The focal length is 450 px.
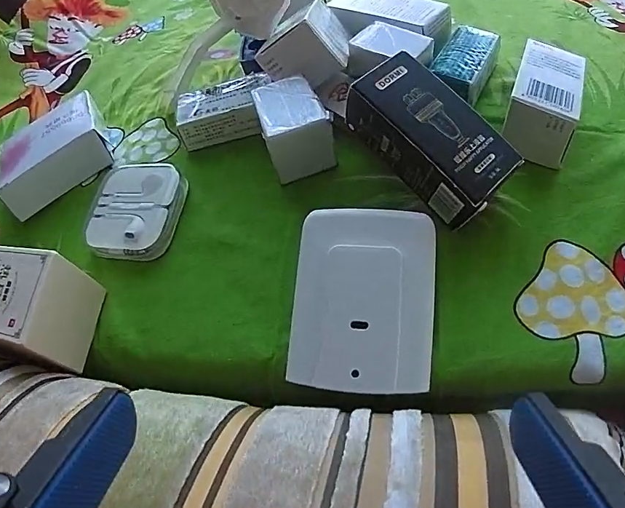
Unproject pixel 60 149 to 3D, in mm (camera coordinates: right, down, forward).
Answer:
(-171, -71, 264)

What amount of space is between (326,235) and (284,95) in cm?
8.8

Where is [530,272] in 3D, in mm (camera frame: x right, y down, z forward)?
(107, 9, 202)

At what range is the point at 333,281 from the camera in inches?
7.65

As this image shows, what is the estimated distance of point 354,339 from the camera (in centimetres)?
18.5

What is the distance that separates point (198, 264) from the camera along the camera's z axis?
9.37 inches

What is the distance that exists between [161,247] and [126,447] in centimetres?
15.4

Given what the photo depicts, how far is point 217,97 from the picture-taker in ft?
0.888

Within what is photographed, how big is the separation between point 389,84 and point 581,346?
15.4cm

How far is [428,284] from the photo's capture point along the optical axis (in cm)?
18.8

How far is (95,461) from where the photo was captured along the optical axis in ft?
0.278

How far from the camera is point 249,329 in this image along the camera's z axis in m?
0.215

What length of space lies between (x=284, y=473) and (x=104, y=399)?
0.216 ft

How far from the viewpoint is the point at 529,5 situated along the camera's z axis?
0.321 m

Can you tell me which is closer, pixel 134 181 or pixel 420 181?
pixel 420 181

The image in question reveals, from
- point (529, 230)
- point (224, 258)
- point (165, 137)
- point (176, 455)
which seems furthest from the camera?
point (165, 137)

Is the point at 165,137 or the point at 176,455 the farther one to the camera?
the point at 165,137

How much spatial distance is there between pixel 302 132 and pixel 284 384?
0.126m

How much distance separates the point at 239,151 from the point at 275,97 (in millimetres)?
51

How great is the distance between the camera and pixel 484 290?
20.2 cm

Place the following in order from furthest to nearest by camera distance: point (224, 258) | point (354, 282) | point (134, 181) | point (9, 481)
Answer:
point (134, 181)
point (224, 258)
point (354, 282)
point (9, 481)

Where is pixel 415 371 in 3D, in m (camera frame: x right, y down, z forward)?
(0.043, 0.049, 0.179)

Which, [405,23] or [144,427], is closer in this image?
[144,427]
